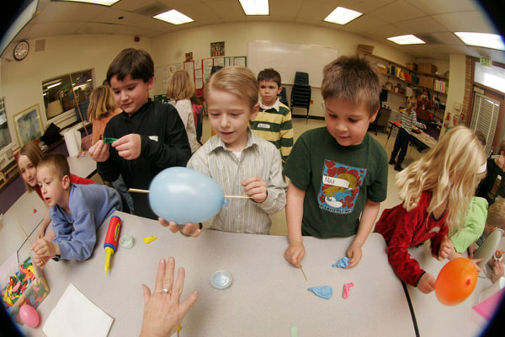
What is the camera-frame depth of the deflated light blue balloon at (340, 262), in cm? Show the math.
Opposite edges: (333, 267), (347, 257)
Physical size across the line of sight ~ 7.4 cm
Size in the image = sqrt((347 - 333)**2 + (267 - 257)**2) = 17 px
Focal length ~ 230 px
Depth = focal length * physical size / size in the image = 230 * 7.4 / 17 = 100.1 cm
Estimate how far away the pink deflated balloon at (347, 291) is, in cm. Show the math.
Opposite edges: (350, 282), (343, 298)
Physical size across the line of sight ~ 6.7 cm
Size in the image = sqrt((350 - 343)**2 + (298 - 282)**2) = 17 px
Depth = focal length * physical size / size in the image = 230 * 6.7 / 17 = 90.6 cm
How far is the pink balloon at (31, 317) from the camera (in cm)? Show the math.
Opposite edges: (29, 304), (29, 327)
Physical size across the line of sight ~ 7.5 cm
Size in the image = 327 - 304 = 23 px
Depth = focal length * physical size / size in the image = 230 * 7.5 / 23 = 75.0 cm
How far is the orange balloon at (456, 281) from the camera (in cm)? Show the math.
Opposite edges: (456, 257), (456, 305)
Physical size across the line of sight ~ 13.3 cm
Size in the image = 305 - 257 = 48 px
Depth = focal length * physical size / size in the image = 230 * 13.3 / 48 = 63.7 cm
